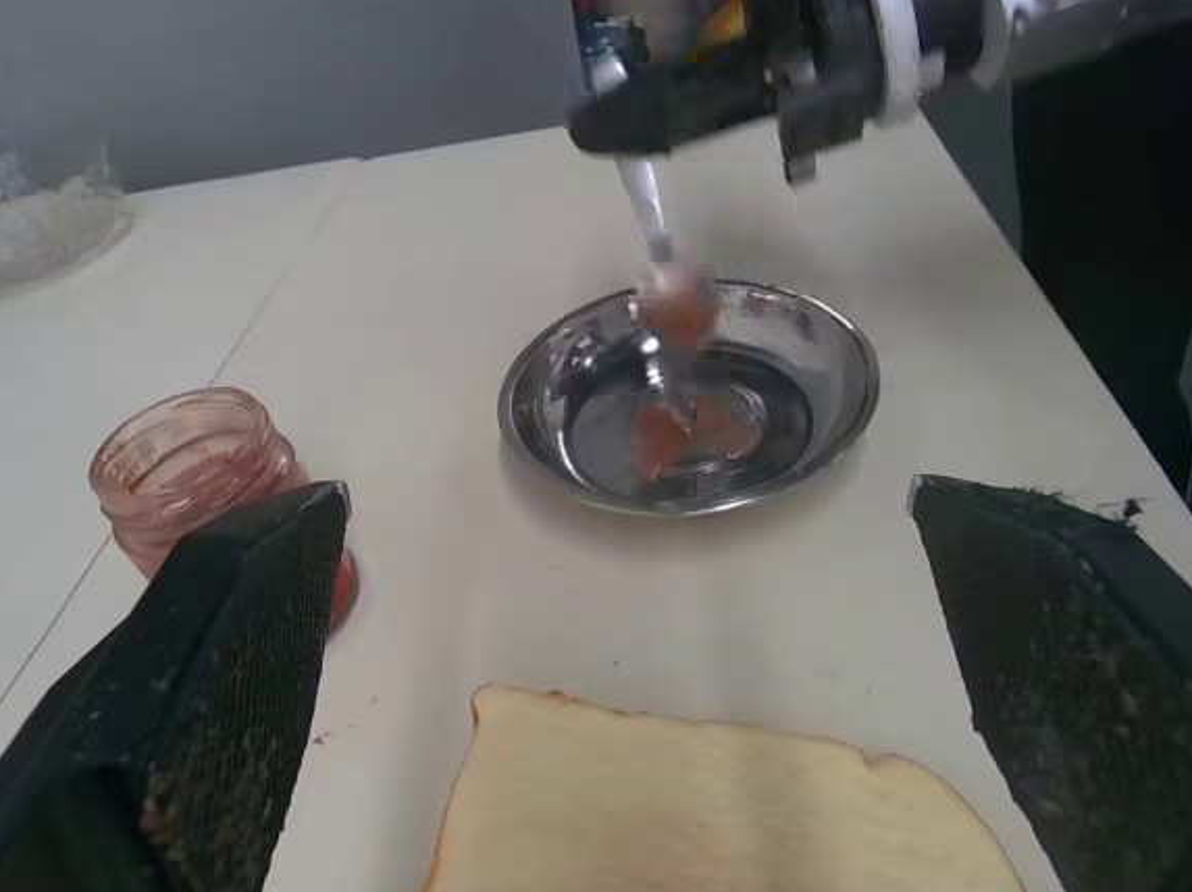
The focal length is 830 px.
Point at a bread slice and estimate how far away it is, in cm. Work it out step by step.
Position in the image: (593, 818)
Edge pixels: (448, 806), (968, 806)
Span in pixels = 968 - 448 = 520 px
Physical span ≈ 12.8 cm
Distance from the camera = focal length × physical span / span in pixels = 830 × 12.8 / 520 = 20.4 cm
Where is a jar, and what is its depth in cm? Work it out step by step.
Position in the image: (200, 454)
Edge pixels: (108, 516), (269, 420)
Span in pixels = √((269 - 108)² + (516 - 420)²) = 187 px
Physical span ≈ 5.3 cm
Distance from the camera = focal length × physical span / span in pixels = 830 × 5.3 / 187 = 23.5 cm
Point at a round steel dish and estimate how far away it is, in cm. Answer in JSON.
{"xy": [787, 360], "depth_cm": 32.8}
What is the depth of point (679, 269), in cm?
31.9
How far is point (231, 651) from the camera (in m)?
0.066
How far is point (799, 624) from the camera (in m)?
0.247
